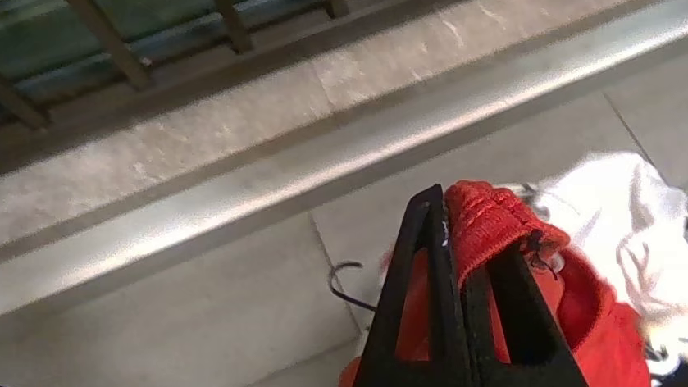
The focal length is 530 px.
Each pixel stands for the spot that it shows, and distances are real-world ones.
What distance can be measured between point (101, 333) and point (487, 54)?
2.413ft

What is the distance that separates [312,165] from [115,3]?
1.127 ft

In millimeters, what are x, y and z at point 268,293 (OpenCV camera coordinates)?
(-122, 164, 877)

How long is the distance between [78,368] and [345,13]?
2.233 ft

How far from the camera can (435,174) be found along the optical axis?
95.0cm

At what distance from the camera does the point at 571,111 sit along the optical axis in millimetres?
960

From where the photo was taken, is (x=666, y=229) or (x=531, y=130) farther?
(x=531, y=130)

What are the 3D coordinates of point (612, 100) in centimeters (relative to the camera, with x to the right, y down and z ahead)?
(50.0, -17.5, 95.4)

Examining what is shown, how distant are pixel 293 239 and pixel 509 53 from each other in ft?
1.487

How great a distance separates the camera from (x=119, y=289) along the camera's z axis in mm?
907

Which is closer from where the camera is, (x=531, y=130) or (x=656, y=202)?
(x=656, y=202)

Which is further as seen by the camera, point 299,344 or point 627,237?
point 299,344

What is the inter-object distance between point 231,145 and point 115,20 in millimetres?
187

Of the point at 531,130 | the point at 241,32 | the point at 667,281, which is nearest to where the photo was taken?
the point at 667,281

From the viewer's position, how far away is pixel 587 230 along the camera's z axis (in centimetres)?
51.1

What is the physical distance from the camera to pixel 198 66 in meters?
0.697

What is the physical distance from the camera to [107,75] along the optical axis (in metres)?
0.683

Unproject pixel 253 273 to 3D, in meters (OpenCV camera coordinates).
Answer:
(-0.148, 0.133, 0.894)

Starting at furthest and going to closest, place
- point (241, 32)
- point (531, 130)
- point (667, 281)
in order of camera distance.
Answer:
1. point (531, 130)
2. point (241, 32)
3. point (667, 281)

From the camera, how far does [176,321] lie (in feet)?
2.878

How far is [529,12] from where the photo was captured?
2.409ft

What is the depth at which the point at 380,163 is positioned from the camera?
2.939 ft

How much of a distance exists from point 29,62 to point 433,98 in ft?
1.694
